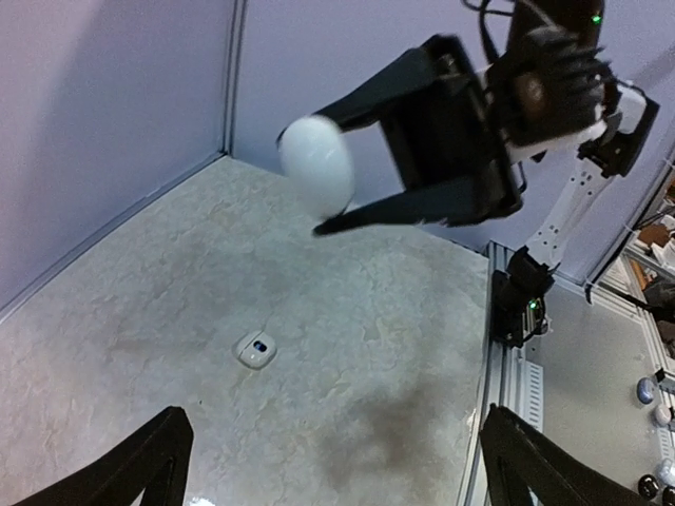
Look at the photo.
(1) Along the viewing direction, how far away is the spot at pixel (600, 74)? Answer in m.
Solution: The spot at pixel (600, 74) lies at roughly 0.084 m from the camera.
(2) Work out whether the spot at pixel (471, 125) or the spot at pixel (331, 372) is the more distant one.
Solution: In this photo, of the spot at pixel (471, 125) and the spot at pixel (331, 372), the more distant one is the spot at pixel (331, 372).
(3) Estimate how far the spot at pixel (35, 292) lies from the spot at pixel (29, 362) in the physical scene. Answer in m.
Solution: The straight-line distance between the spot at pixel (29, 362) and the spot at pixel (35, 292) is 0.140 m.
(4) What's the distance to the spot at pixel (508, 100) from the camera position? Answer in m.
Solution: The camera depth at the spot at pixel (508, 100) is 0.123 m.
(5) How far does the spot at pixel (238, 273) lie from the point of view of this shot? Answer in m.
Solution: From the lens, the spot at pixel (238, 273) is about 0.590 m away.
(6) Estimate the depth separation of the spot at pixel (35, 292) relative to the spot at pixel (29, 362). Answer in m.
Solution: The depth gap between the spot at pixel (29, 362) and the farther spot at pixel (35, 292) is 0.087 m.
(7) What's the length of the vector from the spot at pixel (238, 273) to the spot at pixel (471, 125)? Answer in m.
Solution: The real-world distance between the spot at pixel (238, 273) and the spot at pixel (471, 125) is approximately 0.499 m.
